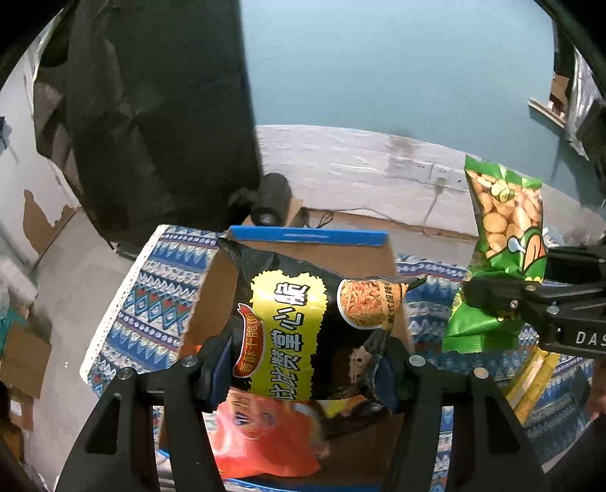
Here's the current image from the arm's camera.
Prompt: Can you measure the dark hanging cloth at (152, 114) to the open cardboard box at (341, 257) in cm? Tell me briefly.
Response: Roughly 46.9 cm in a straight line.

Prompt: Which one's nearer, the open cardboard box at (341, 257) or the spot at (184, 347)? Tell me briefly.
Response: The nearer one is the spot at (184, 347).

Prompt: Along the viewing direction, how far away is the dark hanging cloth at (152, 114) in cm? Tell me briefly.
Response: The depth is 33.8 cm.

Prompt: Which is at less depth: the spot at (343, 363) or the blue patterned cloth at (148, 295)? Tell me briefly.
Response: The spot at (343, 363) is the nearer one.

